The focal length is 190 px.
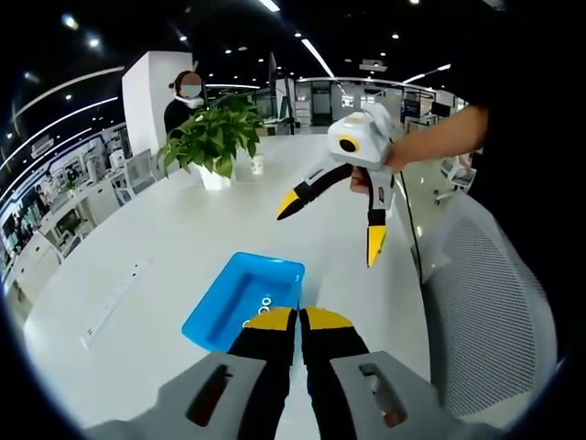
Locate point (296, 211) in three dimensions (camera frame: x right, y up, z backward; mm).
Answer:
(0, 14, -293)

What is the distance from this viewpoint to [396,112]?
4624 millimetres

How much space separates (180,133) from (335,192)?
1.913 ft

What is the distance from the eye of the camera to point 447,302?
0.220 m

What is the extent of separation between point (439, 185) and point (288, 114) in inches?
96.72

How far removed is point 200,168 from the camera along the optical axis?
64.5cm

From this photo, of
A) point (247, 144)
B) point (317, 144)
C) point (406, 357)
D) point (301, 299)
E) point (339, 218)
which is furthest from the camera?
point (317, 144)

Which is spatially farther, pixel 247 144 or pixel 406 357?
pixel 247 144

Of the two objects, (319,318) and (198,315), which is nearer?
(319,318)

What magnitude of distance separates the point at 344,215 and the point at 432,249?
23.2 centimetres

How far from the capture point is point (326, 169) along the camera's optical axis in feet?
0.906

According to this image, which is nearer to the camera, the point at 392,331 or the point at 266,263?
the point at 392,331

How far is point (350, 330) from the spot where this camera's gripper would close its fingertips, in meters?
0.046

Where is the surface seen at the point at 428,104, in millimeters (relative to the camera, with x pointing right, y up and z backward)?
(3961, 3497, -4001)

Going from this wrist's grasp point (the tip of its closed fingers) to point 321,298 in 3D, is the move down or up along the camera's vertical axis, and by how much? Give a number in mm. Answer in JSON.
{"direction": "down", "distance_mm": 64}

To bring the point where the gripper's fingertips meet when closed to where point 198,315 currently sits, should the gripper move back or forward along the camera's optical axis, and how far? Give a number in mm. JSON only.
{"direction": "forward", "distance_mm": 100}

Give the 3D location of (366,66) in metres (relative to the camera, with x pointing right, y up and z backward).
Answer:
(2.016, 4.403, -3.948)

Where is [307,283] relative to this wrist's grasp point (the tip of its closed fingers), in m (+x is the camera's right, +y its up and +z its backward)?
(0.015, -0.047, -0.197)

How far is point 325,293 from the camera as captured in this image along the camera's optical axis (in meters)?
0.291

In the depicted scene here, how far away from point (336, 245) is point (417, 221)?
176.7cm

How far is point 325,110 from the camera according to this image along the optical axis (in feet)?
17.688

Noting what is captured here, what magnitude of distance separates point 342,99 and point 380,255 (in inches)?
245.91

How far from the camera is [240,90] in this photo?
15.607ft

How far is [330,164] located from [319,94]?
6277 millimetres

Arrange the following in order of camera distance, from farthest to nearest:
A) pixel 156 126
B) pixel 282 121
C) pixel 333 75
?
1. pixel 333 75
2. pixel 156 126
3. pixel 282 121

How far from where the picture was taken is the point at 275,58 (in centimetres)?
132.1

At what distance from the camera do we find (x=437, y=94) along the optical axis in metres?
3.807
